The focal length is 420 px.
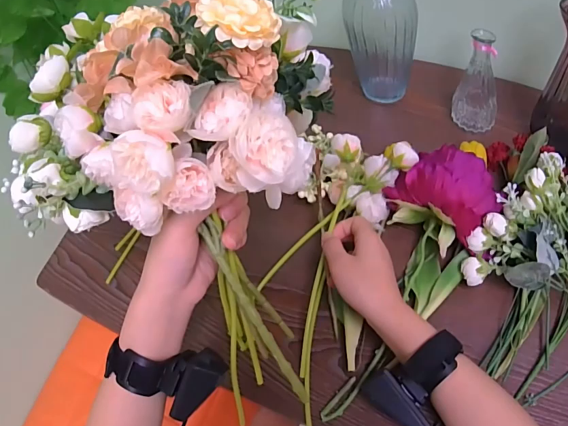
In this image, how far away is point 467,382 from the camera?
301 mm

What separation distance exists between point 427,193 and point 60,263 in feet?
1.63

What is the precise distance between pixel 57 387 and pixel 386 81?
875mm

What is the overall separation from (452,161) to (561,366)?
24.4cm

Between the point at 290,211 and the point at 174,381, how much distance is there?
255mm

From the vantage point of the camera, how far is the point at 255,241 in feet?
1.64

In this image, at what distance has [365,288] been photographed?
36.2cm

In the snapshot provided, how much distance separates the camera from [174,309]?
296 mm

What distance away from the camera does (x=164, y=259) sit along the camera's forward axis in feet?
0.90

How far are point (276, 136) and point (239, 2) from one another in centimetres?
7.1

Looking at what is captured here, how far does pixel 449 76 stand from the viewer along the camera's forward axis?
0.62 meters

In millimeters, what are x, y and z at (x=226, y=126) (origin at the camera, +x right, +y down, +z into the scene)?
(-28, -44, 208)

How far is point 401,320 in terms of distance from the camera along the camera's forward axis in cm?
34.3

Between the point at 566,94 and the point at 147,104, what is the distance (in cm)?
49.7

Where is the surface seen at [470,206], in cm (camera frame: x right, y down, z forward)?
(19.2, -1.1, 40.1)

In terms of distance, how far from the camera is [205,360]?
1.034 ft

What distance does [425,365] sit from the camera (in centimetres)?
31.3

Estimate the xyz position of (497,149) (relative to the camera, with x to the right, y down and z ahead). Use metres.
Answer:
(0.274, -0.088, 0.485)
